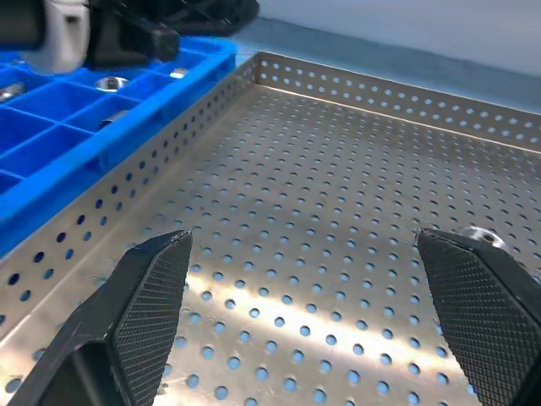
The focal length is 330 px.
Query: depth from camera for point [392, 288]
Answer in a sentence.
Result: The camera is separated from point [392, 288] by 234 mm.
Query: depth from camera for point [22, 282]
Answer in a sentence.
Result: The camera is separated from point [22, 282] by 183 mm.
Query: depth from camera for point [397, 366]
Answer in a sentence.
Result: The camera is separated from point [397, 366] by 192 mm.
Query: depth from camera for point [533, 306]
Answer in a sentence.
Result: The camera is separated from point [533, 306] by 61 mm.
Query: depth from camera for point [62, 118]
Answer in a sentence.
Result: The camera is separated from point [62, 118] by 332 mm.
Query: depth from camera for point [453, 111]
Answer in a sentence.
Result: The camera is separated from point [453, 111] by 404 mm.
